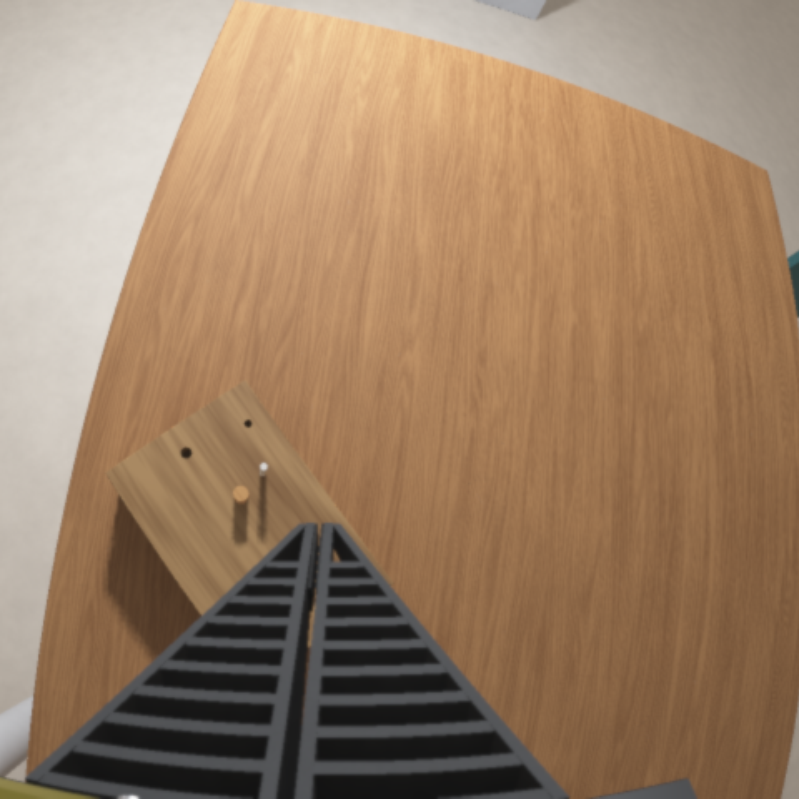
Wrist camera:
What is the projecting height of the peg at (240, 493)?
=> approx. 21 mm
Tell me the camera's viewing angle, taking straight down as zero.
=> approx. 21 deg
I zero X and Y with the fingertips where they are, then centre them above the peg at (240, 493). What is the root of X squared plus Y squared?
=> approx. 53 mm
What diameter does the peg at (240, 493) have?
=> approx. 12 mm
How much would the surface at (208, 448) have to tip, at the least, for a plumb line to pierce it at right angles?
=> approx. 0 deg
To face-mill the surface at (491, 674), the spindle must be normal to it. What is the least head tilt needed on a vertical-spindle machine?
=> approx. 0 deg
